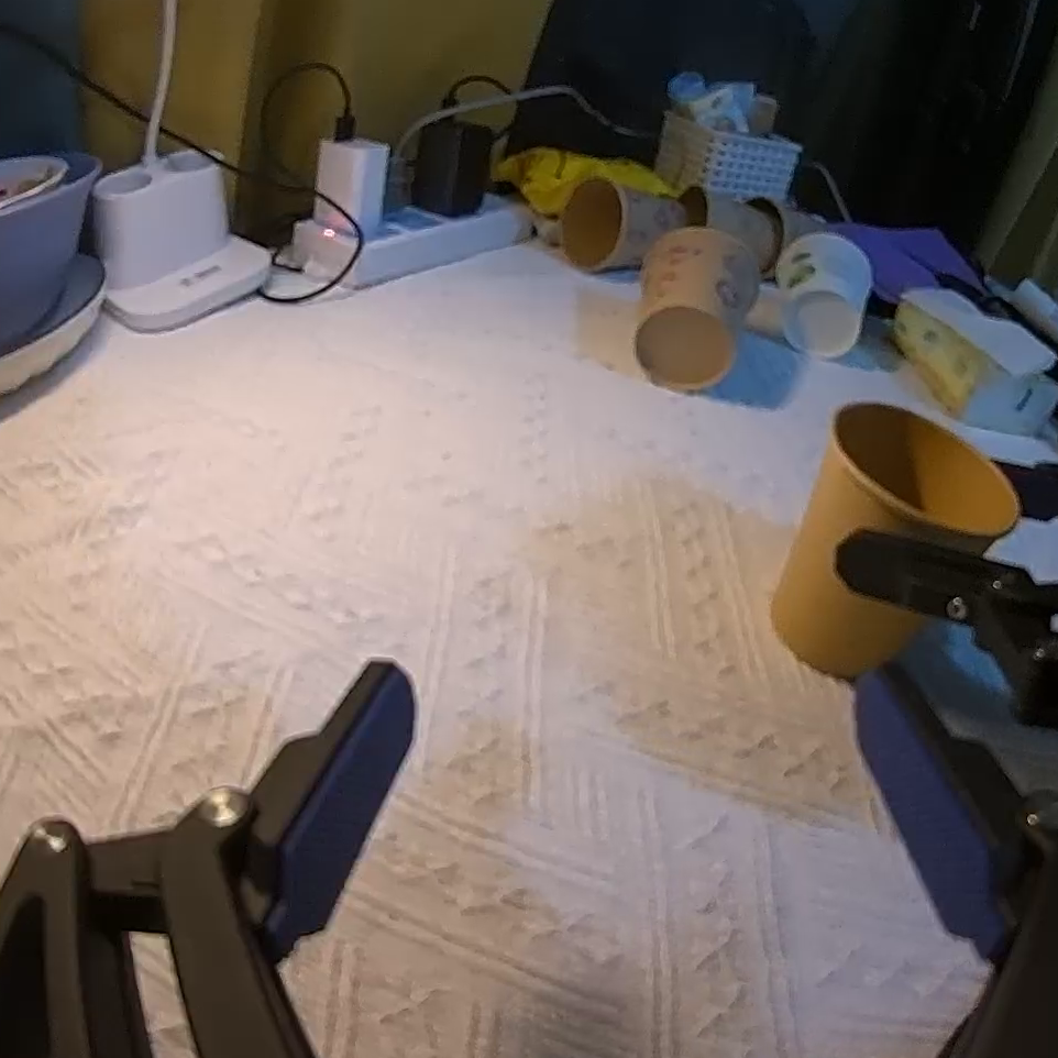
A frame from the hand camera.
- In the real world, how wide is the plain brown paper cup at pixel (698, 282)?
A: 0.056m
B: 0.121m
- A
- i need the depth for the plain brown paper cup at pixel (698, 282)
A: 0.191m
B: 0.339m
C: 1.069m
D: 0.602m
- B
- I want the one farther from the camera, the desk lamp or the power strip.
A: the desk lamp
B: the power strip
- B
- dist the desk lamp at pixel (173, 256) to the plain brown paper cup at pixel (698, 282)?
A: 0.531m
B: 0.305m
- B
